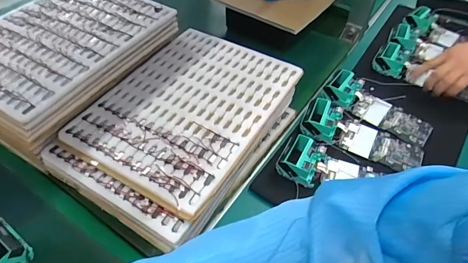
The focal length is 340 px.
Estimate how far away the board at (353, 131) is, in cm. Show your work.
Edge pixels: (307, 109), (420, 165)
Physical size ≈ 21.3 cm
Size in pixels = √((420 - 307)² + (165 - 109)²) = 126 px
Distance from the camera = focal length · physical size / size in pixels = 340 · 21.3 / 126 = 57.5 cm
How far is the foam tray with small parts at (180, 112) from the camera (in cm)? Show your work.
Edge pixels: (240, 45), (125, 183)
Physical size ≈ 27.9 cm
Size in pixels = √((240 - 125)² + (183 - 45)²) = 180 px
Distance from the camera = focal length · physical size / size in pixels = 340 · 27.9 / 180 = 52.7 cm
